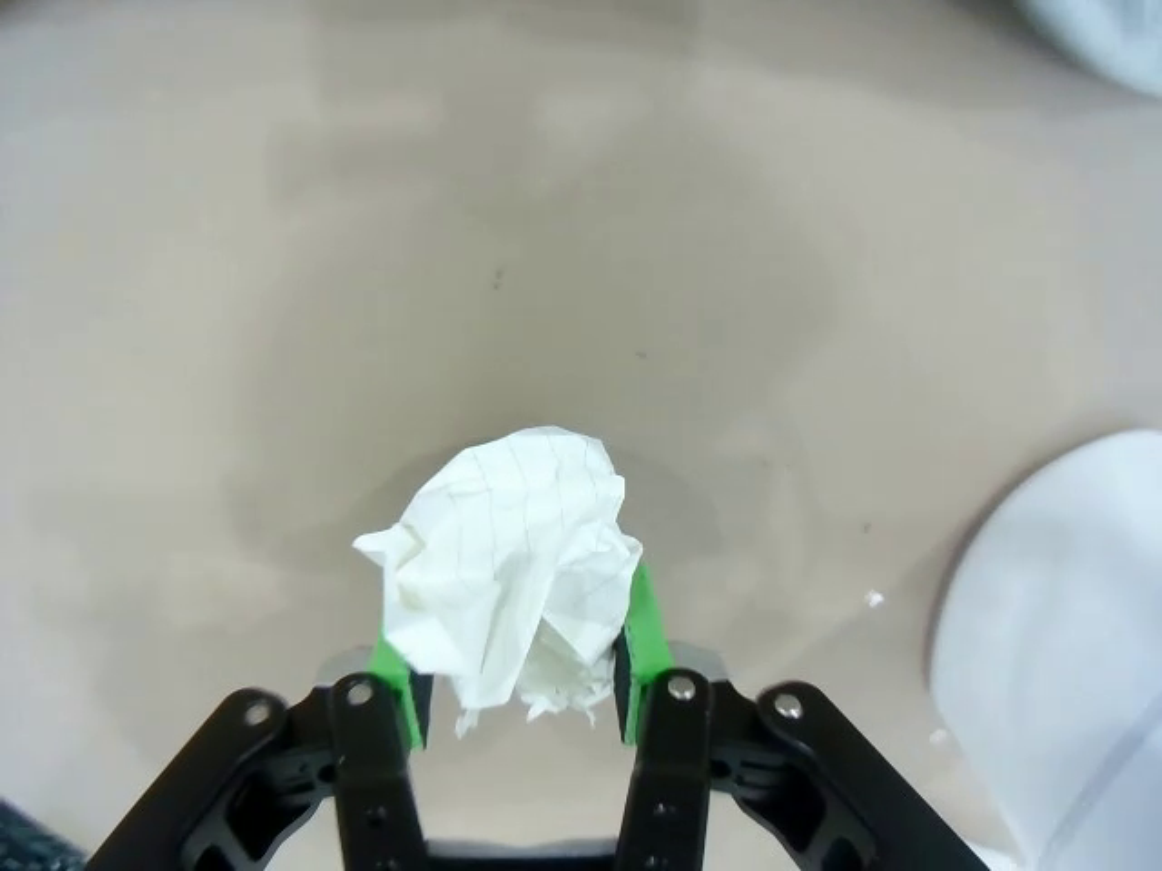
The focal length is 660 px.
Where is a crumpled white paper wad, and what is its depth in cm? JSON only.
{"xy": [512, 581], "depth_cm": 11.5}
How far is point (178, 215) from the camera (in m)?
0.121
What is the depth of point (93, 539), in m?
0.153
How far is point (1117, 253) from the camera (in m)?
0.148
